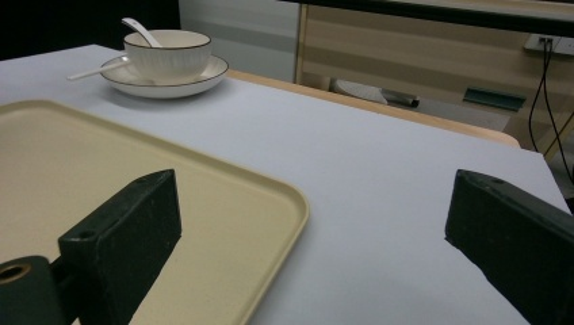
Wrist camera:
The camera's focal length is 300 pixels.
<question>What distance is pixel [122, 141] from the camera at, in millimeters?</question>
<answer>309 mm.</answer>
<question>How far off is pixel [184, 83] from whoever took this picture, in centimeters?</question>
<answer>40.8 cm.</answer>
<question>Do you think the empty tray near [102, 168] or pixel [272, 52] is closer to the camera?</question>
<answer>The empty tray near [102, 168].</answer>
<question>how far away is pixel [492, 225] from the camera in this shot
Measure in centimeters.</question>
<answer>7.9 cm.</answer>
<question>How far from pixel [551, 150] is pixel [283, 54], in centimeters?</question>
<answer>126.7 cm.</answer>
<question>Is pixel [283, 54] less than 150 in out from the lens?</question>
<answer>Yes.</answer>
